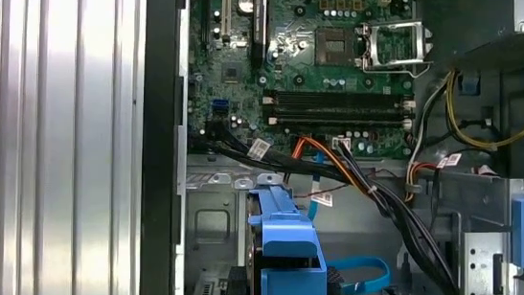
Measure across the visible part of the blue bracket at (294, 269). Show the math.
Physical size: about 2.1 cm
Endpoints: (261, 273), (326, 267)
Apparent size = sqrt((326 - 261)^2 + (273 - 267)^2) = 65 px
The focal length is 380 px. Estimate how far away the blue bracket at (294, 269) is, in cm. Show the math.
Depth = focal length * physical size / apparent size = 380 * 2.1 / 65 = 12.3 cm
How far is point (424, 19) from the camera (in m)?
0.400
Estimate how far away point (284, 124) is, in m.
0.391
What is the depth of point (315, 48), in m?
0.404
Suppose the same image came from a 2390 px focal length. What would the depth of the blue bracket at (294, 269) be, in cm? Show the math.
Depth = focal length * physical size / apparent size = 2390 * 2.1 / 65 = 77.2 cm
